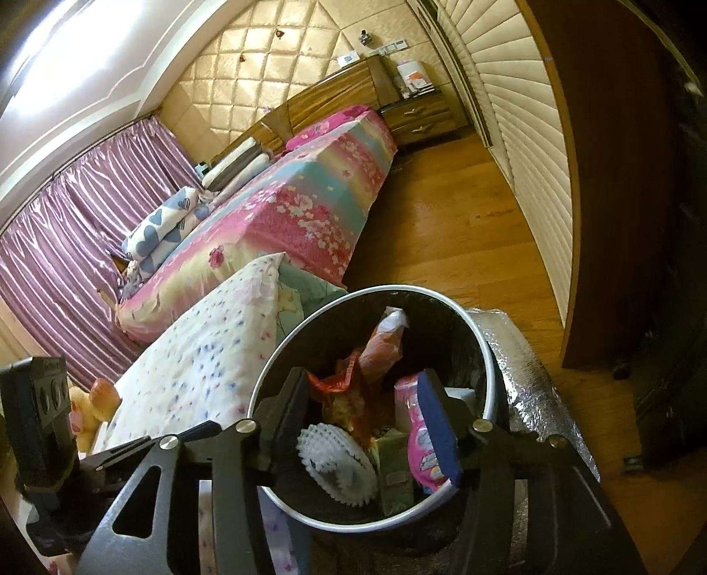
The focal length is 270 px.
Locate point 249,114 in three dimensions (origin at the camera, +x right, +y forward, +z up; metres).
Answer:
(-1.158, 2.203, 2.009)

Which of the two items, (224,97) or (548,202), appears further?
(224,97)

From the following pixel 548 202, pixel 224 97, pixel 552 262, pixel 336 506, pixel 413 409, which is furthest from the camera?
pixel 224 97

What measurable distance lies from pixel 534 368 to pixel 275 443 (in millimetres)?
402

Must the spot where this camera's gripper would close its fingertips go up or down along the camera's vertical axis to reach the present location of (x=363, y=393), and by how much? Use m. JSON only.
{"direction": "down", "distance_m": 0.044}

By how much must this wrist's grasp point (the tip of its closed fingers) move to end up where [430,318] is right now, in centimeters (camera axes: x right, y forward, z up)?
(5.7, 9.1, 2.6)

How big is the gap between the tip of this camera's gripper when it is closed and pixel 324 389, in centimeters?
10.8

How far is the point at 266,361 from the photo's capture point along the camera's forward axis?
274 mm

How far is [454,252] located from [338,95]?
1.88m

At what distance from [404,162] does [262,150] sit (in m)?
1.10

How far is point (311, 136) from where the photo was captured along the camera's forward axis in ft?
5.76

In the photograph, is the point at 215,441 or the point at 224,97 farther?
the point at 224,97

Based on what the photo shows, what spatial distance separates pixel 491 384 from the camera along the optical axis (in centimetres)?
13.7

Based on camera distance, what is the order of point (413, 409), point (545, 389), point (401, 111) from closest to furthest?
point (413, 409)
point (545, 389)
point (401, 111)

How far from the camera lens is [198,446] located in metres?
0.07

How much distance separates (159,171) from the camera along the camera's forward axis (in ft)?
7.47

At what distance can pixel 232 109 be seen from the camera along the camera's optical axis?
2158mm

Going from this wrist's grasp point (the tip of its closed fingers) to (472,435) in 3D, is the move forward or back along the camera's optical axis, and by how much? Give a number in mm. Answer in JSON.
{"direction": "back", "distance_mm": 58}

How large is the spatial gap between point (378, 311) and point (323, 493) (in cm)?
17.3

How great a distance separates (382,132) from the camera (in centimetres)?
168.1

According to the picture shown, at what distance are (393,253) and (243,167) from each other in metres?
1.43

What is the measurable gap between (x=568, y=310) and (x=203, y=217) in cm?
203.4

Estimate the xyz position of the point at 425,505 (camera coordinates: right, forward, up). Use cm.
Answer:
(3.4, 10.9, -10.2)

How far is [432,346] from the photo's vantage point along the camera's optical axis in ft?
0.77

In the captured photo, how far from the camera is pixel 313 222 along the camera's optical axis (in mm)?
838

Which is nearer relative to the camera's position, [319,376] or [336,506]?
[336,506]

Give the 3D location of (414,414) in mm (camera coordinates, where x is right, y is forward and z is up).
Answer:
(48, 223, -96)
